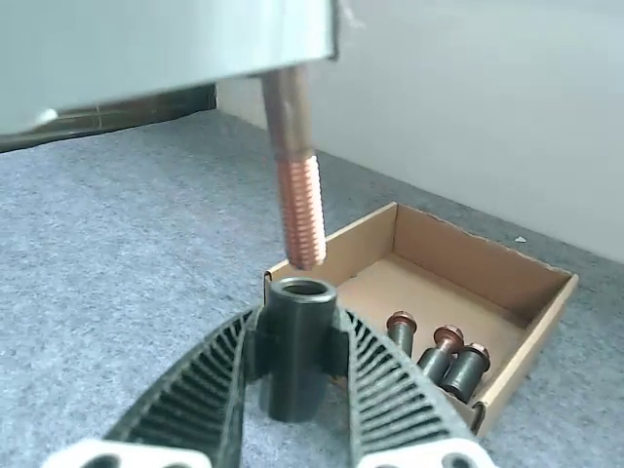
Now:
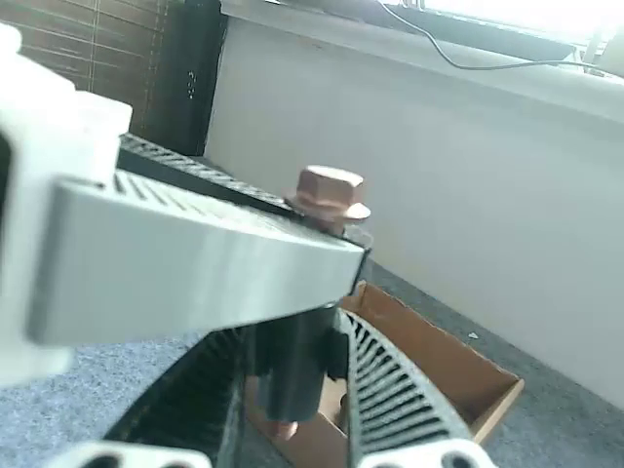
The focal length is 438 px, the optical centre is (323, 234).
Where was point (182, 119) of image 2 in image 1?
hidden
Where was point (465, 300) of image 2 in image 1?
[507, 205]
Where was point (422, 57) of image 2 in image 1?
out of view
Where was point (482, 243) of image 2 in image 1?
[517, 140]
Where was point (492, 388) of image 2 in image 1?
[545, 287]
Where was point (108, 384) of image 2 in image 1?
[159, 342]
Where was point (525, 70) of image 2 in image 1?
out of view
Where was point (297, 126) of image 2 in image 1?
hidden
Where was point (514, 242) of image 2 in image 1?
[553, 132]
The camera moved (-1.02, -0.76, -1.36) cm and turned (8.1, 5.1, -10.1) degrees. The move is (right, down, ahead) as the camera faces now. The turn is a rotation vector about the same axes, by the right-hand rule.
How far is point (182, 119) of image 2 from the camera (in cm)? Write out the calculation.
In image 1: hidden, so can't triangulate
Depth ≈ 73.2 cm
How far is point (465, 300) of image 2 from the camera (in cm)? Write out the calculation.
In image 1: (507, 205)
Lens distortion: small
With the camera's turn undone = (507, 205) rotated by (-8.1, -5.1, 10.1) degrees = (460, 295)
Disparity in x = 460 - 465 = -5 px, too small to triangulate
Depth ≈ 49.8 cm
